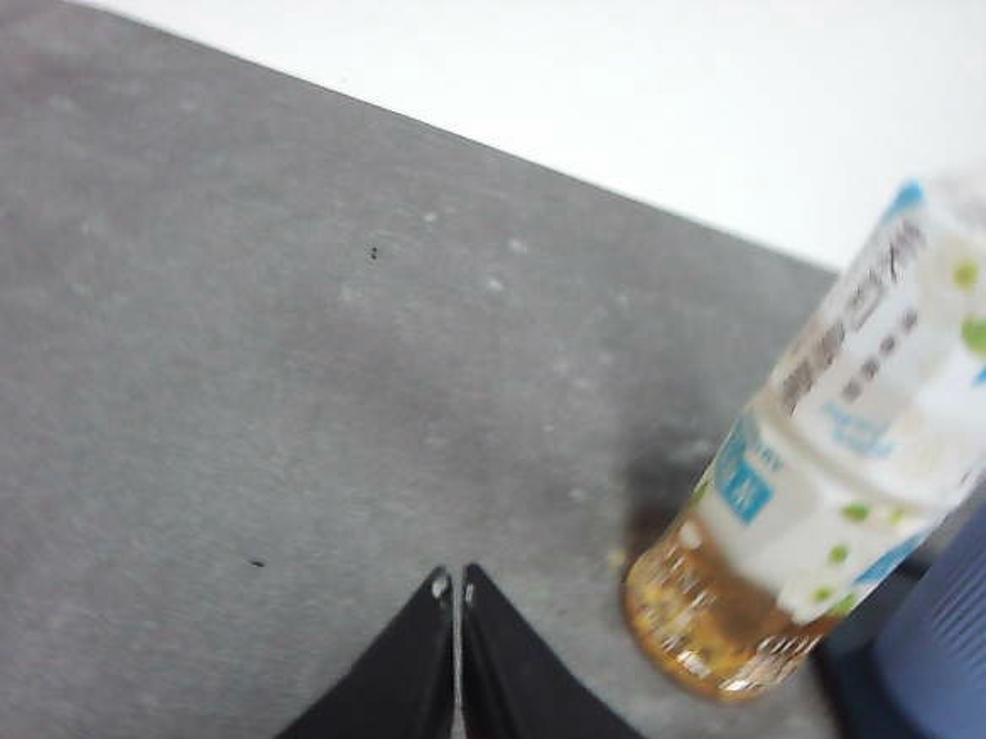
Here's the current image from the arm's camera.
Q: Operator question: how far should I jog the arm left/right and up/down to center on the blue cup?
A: Right by 17.4 centimeters / down by 10.9 centimeters.
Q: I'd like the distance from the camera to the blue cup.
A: 27.7 centimeters.
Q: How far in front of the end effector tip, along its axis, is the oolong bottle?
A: 9.0 centimeters.
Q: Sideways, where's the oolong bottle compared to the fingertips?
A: Right by 10.3 centimeters.
